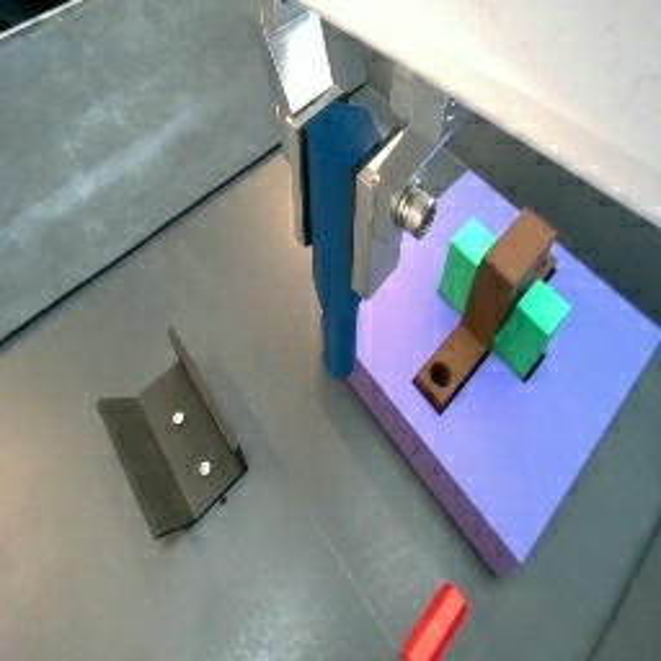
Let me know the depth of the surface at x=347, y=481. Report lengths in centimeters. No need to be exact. 38cm from the camera.
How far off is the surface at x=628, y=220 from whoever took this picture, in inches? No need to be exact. About 17in.
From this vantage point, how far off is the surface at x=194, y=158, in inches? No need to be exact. It's roughly 21in from the lens.
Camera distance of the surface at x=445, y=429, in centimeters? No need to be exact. Around 34cm.
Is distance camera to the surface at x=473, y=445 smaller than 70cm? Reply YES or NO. YES
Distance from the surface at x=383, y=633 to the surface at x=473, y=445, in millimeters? 137mm or so.
